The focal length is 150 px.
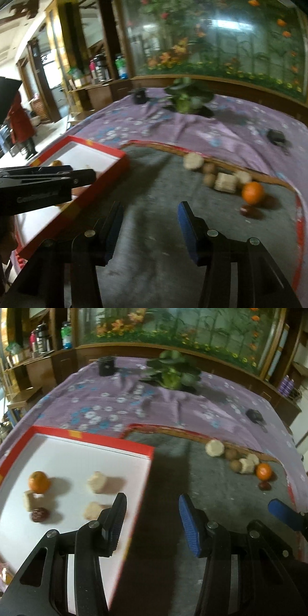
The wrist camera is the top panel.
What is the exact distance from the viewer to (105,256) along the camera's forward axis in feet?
0.189

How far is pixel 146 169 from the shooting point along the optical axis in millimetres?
263

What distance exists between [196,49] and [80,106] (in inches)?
70.38

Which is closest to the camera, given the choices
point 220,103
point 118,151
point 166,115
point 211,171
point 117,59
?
point 211,171

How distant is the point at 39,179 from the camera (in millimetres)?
84

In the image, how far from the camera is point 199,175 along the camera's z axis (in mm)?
239

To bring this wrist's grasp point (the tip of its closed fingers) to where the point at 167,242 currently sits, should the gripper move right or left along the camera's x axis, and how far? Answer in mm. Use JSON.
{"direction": "right", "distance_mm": 22}

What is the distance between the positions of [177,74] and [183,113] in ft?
3.406

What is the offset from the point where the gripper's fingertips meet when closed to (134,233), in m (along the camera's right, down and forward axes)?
(-0.022, 0.054, 0.046)

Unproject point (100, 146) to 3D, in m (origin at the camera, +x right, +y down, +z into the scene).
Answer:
(-0.117, -0.017, 0.308)

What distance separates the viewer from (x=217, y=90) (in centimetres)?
111.2

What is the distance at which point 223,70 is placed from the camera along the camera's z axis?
102.7cm

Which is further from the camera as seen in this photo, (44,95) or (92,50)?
(44,95)

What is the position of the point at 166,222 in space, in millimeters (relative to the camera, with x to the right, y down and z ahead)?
(18, 92, 182)

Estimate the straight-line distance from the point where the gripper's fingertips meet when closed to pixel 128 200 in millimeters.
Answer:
99

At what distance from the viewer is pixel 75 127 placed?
0.479m

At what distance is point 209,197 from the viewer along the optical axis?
0.204 metres

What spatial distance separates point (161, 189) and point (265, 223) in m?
0.175

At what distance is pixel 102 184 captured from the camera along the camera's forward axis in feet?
0.735

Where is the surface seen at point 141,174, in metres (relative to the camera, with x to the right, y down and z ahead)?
(-0.021, 0.036, 0.256)

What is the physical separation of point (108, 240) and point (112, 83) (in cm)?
164.8

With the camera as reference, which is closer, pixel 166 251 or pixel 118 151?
pixel 166 251

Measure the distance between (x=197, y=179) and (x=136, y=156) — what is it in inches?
5.06

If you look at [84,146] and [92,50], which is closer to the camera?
[84,146]

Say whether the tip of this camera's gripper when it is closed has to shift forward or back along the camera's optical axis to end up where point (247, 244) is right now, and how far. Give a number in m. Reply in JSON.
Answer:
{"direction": "back", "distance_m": 0.067}

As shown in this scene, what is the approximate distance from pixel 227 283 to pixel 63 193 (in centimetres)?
11.5

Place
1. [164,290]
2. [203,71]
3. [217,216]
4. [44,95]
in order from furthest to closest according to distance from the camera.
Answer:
[44,95] → [203,71] → [217,216] → [164,290]
